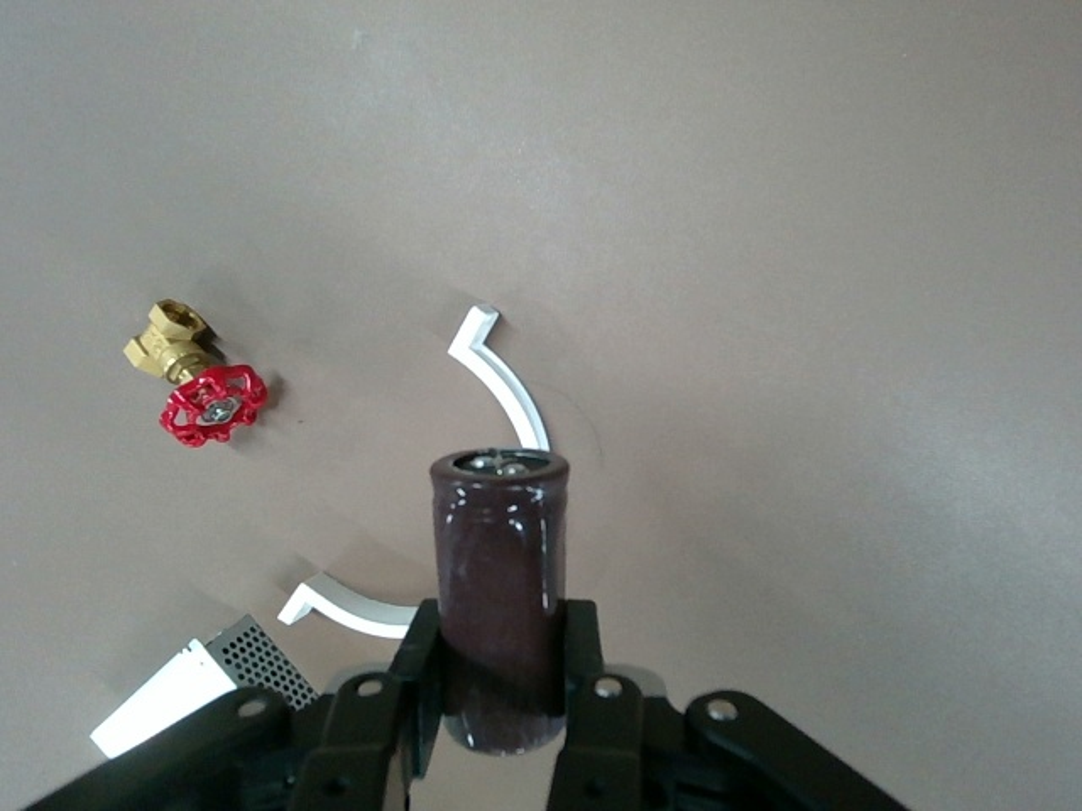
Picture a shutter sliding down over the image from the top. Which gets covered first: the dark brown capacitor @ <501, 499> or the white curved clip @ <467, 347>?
the white curved clip
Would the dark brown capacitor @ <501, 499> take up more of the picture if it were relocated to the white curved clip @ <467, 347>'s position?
no
